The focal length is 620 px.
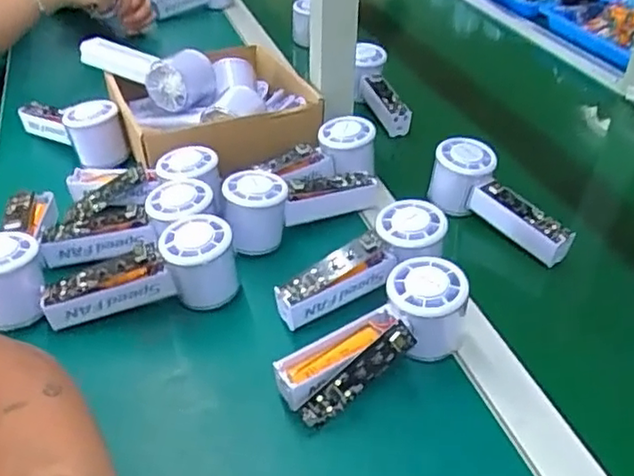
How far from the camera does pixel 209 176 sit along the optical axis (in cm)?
55.2

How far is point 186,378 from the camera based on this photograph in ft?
1.516

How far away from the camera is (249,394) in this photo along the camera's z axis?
448 mm

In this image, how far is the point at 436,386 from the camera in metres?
0.448

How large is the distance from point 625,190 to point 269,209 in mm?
636

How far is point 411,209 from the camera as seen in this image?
511mm

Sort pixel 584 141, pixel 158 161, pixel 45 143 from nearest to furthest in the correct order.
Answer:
pixel 158 161, pixel 45 143, pixel 584 141

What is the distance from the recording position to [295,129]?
654mm

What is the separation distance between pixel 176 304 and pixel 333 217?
18.1cm

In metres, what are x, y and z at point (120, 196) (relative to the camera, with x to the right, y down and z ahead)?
(-0.187, -0.039, 0.593)

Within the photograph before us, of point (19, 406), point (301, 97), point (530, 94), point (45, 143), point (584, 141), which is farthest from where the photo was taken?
point (530, 94)

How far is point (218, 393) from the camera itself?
44.9cm

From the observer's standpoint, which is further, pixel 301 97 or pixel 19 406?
pixel 301 97

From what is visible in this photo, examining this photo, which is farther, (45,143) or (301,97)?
(45,143)

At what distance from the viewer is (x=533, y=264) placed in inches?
22.91

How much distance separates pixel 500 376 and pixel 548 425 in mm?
47

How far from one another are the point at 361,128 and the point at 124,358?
1.034 feet

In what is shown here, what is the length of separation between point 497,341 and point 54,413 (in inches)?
12.77

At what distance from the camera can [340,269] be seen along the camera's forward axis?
0.489 m

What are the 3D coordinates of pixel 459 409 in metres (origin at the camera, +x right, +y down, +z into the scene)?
(0.100, 0.119, 0.434)

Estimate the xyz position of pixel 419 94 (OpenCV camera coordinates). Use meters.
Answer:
(0.167, -0.234, 1.013)

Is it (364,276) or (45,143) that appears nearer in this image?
(364,276)

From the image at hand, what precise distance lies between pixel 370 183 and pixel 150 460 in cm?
32.6
